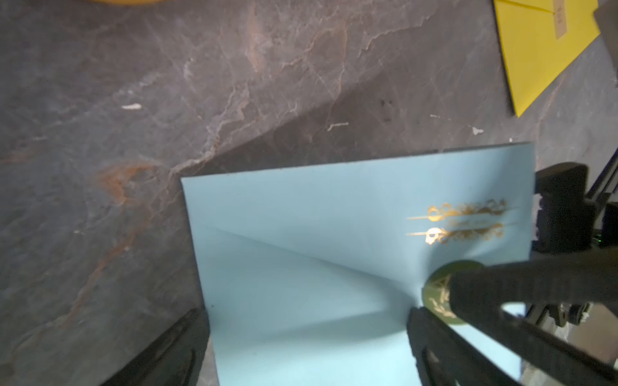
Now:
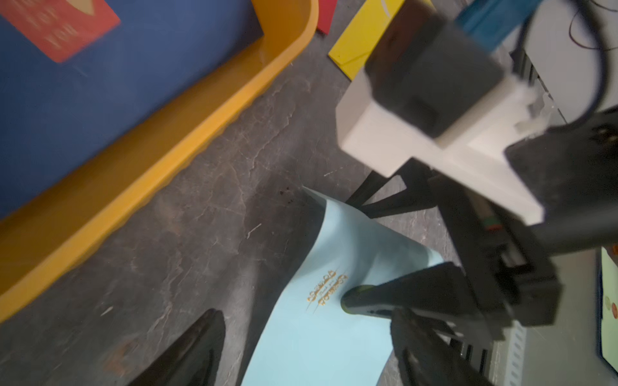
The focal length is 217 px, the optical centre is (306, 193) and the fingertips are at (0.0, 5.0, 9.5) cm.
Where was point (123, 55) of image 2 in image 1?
out of view
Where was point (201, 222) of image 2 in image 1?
[286, 72]
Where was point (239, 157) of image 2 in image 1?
[358, 24]
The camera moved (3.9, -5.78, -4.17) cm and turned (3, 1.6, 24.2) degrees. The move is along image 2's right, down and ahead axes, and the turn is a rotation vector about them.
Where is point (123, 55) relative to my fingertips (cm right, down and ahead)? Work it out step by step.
Match in image 1: out of view, so can't triangulate
Depth: about 11.4 cm
Right of the camera: about -9.7 cm
Down from the camera: about -6.9 cm
From the fingertips = (right, down, depth) - fingertips = (-9.7, -6.9, 11.4) - (0.0, 5.0, 9.5) = (-9.7, -11.9, 1.9) cm
Between the fingers? no
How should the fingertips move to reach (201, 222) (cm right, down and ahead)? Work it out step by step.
Match in image 1: (286, 72)
Lens distortion: small
Corrected for the turn = (286, 72) rotated by (-3, -1.6, -24.2) degrees = (236, 105)
Shift in y = 105 - 222 = -117 px
Pixels from centre = 105 - 193 = -88 px
Depth = (focal length * move down - pixels from centre * move ahead) / shift = (217 * (-5.78) - (-88) * (-4.17)) / (-117) = (-1254.26 - 366.96) / (-117) = -1621.22 / (-117) = 13.9 cm
Right of the camera: about -6.8 cm
Down from the camera: about 1.7 cm
From the fingertips = (right, down, depth) - fingertips = (-6.8, 1.7, 13.9) - (0.0, 5.0, 9.5) = (-6.8, -3.3, 4.4) cm
Between the fingers? no
